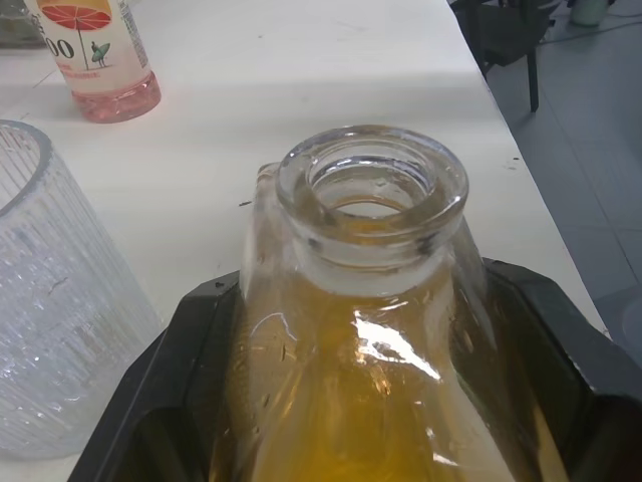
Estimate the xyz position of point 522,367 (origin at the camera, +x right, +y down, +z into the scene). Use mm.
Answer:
(36, 22, 70)

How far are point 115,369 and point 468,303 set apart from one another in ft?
0.372

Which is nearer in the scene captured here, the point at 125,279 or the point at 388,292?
the point at 388,292

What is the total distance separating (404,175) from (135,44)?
0.276m

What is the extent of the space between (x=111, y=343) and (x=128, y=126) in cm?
21.4

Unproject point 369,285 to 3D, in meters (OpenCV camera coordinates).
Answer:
(0.009, 0.008, 0.074)

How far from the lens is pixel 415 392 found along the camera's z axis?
0.066 meters

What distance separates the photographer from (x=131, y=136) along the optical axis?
278mm

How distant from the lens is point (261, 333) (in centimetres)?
7.4

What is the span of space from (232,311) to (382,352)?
30 millimetres

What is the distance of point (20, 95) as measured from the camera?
327mm

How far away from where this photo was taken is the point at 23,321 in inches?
3.83

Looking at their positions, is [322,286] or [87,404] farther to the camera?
[87,404]

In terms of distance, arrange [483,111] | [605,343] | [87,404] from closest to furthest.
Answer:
[605,343], [87,404], [483,111]

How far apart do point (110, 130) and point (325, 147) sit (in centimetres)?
25.4

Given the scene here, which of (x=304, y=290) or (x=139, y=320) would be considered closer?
(x=304, y=290)

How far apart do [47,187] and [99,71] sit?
21.5cm

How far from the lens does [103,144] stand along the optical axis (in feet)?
0.893

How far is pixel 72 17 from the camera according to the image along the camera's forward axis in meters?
0.245

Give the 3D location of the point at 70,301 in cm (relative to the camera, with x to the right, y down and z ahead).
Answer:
(-6.8, 1.7, 10.7)

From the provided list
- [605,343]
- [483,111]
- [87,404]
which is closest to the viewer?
[605,343]

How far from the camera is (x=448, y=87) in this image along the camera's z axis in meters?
0.299

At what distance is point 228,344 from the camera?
2.85 inches
